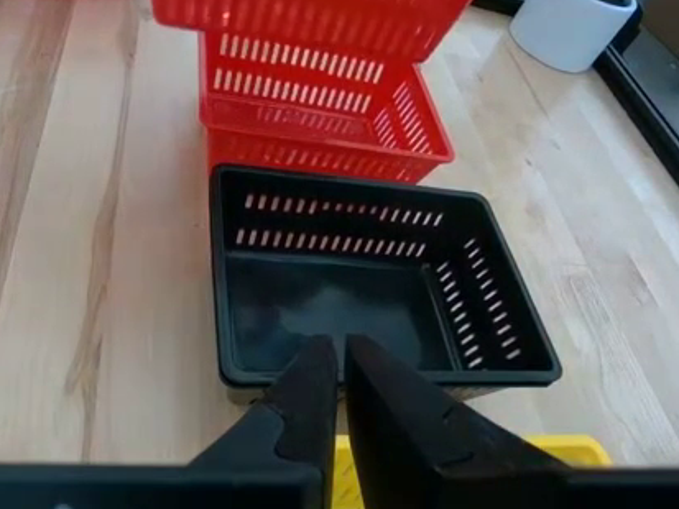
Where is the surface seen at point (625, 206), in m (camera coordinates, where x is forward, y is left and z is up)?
(0.468, -0.237, 0.040)

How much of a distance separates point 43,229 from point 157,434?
123 millimetres

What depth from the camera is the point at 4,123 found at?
0.29 m

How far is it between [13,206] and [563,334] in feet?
1.08

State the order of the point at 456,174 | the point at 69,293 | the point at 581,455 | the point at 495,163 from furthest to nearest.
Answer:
the point at 495,163 > the point at 456,174 > the point at 69,293 > the point at 581,455

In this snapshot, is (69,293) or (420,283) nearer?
(69,293)

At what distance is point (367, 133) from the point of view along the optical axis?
400 millimetres

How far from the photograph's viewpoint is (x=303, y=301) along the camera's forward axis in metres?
0.29

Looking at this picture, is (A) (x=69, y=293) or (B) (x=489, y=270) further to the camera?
(B) (x=489, y=270)

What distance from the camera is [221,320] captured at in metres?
0.20

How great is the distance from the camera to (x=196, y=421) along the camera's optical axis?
23.0cm

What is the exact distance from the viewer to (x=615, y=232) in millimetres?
440

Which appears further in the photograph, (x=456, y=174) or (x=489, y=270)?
(x=456, y=174)

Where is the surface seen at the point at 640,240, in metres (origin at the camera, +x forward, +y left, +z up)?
(0.443, -0.236, 0.011)

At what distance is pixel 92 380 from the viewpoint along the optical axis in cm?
22.4

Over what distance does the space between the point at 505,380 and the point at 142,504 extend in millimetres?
224

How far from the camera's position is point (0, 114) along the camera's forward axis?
29.4 cm

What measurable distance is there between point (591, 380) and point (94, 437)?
0.28m

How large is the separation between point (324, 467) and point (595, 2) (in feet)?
1.96

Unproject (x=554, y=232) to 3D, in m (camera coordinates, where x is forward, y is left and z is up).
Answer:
(0.412, -0.158, 0.016)

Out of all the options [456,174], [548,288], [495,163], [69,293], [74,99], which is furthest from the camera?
[495,163]

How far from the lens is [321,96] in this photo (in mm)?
386

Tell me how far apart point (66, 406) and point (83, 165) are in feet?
0.47
